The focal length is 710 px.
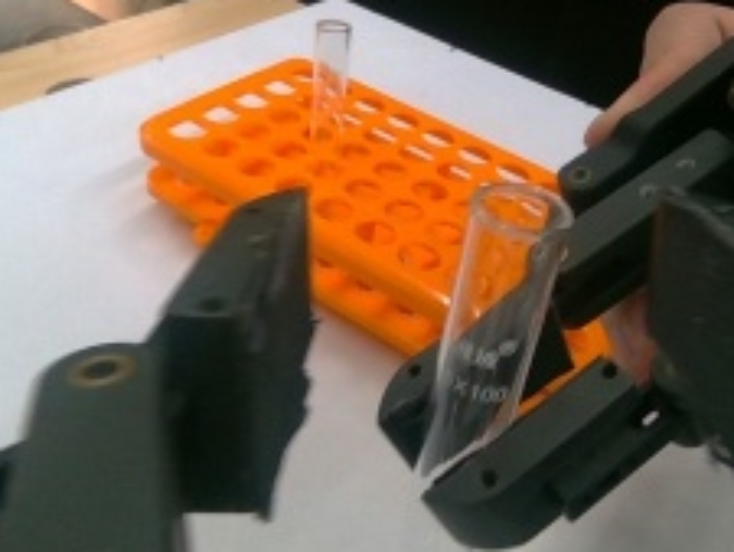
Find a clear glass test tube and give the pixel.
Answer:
(487, 364)

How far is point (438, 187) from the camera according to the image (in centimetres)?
33.5

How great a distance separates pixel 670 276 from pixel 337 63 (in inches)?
9.27

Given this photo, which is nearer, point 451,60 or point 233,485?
point 233,485

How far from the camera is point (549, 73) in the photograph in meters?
1.171

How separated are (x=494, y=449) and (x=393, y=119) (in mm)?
289

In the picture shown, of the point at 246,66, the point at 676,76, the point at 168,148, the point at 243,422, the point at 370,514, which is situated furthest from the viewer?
the point at 246,66

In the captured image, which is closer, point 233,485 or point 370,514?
point 233,485

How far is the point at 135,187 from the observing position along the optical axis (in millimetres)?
384

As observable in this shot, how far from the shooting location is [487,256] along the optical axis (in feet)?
0.342

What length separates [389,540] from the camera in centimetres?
25.4

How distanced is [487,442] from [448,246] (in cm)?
19.0

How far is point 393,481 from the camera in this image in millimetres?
271

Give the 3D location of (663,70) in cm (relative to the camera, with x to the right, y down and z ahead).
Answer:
(7.0, -4.9, 16.0)

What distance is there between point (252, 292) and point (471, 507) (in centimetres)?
6.0

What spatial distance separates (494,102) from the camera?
50.2 centimetres

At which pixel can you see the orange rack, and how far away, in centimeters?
(373, 197), 32.4 centimeters

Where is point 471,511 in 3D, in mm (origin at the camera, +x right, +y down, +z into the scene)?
(17, 37, 115)

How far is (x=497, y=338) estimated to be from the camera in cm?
10.9
